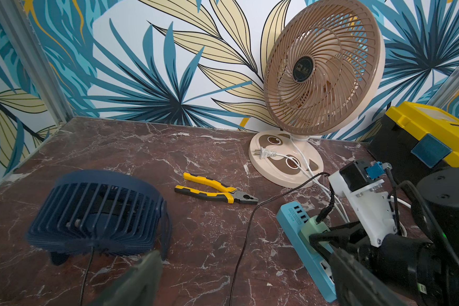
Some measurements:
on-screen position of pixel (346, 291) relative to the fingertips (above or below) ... below
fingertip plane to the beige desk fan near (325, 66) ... 30.8 cm
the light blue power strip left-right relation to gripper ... right
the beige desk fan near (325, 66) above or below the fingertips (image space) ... above
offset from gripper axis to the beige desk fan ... right: 15.2 cm, then up: 8.0 cm
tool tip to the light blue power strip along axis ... 20.1 cm
